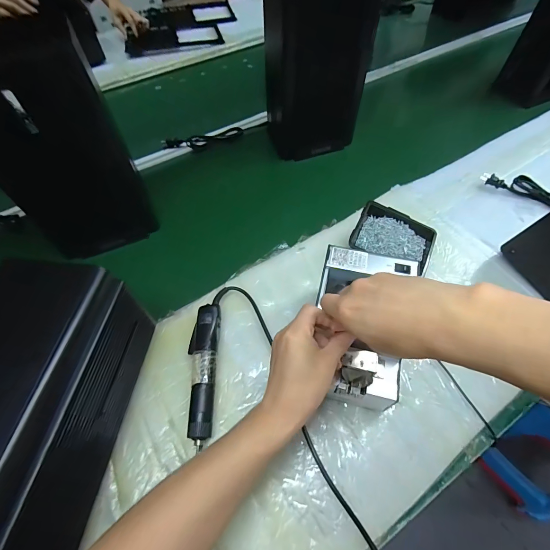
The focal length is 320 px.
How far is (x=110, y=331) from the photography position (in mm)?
383

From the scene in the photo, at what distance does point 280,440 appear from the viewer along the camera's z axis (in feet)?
0.98

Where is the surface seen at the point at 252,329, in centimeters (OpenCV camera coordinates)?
(-3.9, 9.2, 54.2)

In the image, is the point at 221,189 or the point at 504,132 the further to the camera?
the point at 504,132

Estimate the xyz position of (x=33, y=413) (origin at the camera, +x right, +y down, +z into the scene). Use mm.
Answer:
(-228, 131, 301)

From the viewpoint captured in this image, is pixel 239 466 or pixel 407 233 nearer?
pixel 239 466

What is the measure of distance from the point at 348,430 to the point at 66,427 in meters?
0.35

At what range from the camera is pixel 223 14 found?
4.203 feet

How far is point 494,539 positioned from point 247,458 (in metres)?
1.17

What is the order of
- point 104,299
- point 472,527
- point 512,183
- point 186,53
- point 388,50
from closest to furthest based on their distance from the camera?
point 104,299, point 512,183, point 472,527, point 186,53, point 388,50

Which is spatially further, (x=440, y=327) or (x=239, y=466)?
(x=239, y=466)

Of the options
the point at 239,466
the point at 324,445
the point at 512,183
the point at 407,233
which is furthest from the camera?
the point at 512,183

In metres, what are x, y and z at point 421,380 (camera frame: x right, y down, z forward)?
(0.219, 0.159, 0.478)

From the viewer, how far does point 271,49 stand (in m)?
0.66

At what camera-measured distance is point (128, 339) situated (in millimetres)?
424

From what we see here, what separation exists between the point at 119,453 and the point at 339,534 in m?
0.31

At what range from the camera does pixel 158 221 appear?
0.70 metres

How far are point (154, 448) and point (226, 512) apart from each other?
217 millimetres

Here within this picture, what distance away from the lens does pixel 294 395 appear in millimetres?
312

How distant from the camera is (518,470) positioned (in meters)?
0.98

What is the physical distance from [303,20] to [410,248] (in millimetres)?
435

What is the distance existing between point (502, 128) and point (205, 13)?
46.62 inches

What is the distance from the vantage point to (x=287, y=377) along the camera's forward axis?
318 mm
